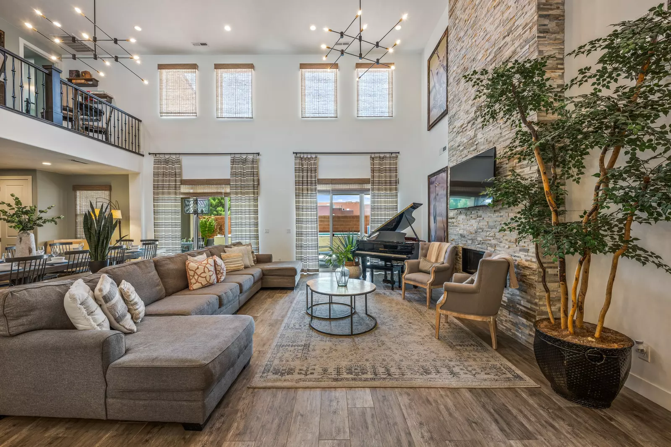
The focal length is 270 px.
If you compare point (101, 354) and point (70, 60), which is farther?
point (70, 60)

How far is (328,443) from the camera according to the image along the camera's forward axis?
165 cm

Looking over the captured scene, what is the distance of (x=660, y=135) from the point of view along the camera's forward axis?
1.61 metres

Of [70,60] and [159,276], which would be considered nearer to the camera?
[159,276]

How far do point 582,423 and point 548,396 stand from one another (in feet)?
0.90

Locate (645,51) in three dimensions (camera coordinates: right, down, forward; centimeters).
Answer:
(190, -106, 165)

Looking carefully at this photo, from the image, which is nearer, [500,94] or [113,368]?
[113,368]

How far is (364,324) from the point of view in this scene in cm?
341

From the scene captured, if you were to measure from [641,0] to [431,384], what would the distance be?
11.2ft

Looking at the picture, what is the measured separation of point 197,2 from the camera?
5055mm

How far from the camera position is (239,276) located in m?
4.37

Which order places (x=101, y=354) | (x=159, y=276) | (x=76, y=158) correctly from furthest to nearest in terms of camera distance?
(x=76, y=158) → (x=159, y=276) → (x=101, y=354)

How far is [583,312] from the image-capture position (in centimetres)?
210

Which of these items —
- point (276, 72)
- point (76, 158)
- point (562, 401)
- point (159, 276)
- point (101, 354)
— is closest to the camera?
point (101, 354)

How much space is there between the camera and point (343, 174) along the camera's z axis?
6.79 metres

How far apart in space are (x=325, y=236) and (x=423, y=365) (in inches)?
189

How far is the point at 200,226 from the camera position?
6.88 metres

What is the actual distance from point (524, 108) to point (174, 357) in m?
3.26

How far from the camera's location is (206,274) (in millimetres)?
3730

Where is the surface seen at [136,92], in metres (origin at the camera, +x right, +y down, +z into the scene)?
(-5.06, -3.34, 6.80)

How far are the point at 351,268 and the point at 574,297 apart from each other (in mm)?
4207

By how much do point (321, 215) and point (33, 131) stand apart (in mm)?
5334

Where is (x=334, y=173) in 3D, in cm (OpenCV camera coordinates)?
(-2, -126, 679)
